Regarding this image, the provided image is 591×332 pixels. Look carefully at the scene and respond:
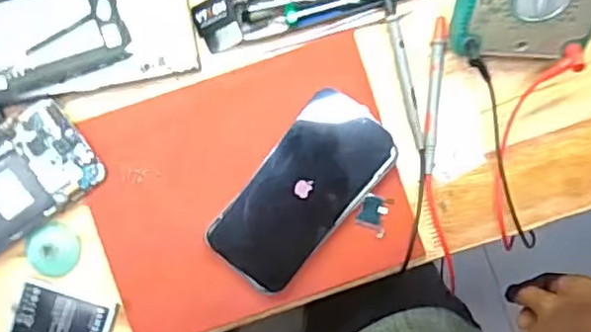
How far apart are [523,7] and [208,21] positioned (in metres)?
0.244

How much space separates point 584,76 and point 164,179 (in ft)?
1.196

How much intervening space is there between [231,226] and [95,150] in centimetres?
12.5

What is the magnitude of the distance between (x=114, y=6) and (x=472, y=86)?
0.976ft

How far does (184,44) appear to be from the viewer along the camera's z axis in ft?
1.735

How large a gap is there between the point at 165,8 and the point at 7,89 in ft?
0.451

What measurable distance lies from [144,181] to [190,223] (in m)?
0.051

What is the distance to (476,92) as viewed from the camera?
0.533 meters

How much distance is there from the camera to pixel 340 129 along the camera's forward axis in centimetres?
50.5

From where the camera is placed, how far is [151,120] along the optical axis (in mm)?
525

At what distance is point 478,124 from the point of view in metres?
0.534

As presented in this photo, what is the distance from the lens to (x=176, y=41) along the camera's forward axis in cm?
52.8

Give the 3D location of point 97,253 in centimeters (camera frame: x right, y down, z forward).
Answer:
(-16.4, 7.3, 53.3)

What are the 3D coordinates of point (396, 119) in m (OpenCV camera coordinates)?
(0.085, -0.039, 0.541)

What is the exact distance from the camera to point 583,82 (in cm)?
54.8

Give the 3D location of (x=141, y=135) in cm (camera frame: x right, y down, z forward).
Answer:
(-12.5, -2.4, 52.5)

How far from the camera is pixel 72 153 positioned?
516 millimetres

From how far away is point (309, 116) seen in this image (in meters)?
0.508
